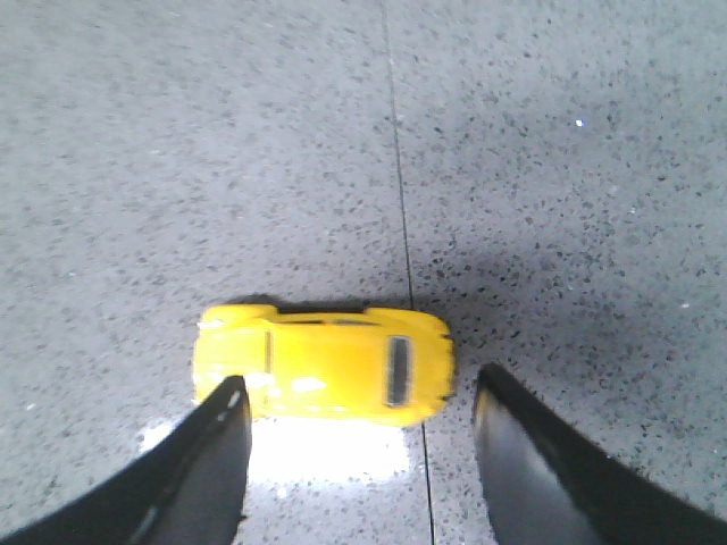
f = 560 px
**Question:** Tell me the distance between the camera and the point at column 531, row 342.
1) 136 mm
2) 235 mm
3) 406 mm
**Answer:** 2) 235 mm

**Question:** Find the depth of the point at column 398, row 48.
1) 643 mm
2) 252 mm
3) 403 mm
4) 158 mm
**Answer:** 2) 252 mm

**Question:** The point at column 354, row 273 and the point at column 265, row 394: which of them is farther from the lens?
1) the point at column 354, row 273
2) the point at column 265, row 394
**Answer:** 1) the point at column 354, row 273

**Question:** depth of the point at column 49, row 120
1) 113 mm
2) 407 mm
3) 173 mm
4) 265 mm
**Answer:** 4) 265 mm

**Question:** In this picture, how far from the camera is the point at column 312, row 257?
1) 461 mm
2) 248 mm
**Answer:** 2) 248 mm

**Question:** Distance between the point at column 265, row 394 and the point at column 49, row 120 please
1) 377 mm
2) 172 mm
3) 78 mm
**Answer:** 2) 172 mm

